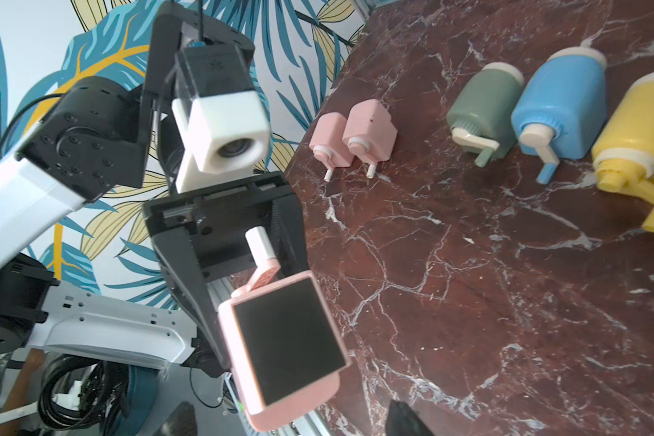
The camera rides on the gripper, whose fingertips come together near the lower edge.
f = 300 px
- How far should the hand move laterally to line up with the marble seen at (525, 316)?
- right by 0.240 m
- which direction should the robot hand go, and how much, to face the pink sharpener seen at (370, 132) straight on
- right by 0.123 m / up by 0.032 m
